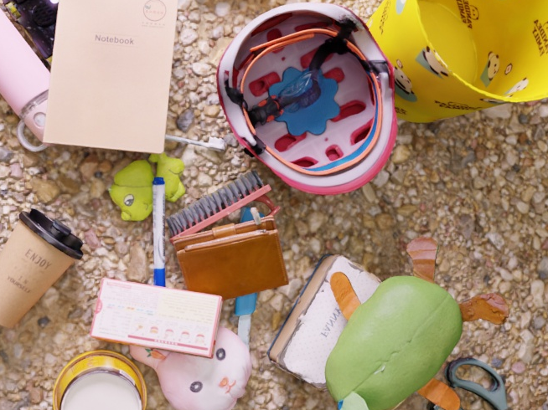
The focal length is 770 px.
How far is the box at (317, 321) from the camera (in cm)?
101.2
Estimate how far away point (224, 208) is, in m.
0.96
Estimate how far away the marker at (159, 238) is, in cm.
98.6
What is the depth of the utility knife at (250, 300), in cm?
101.6
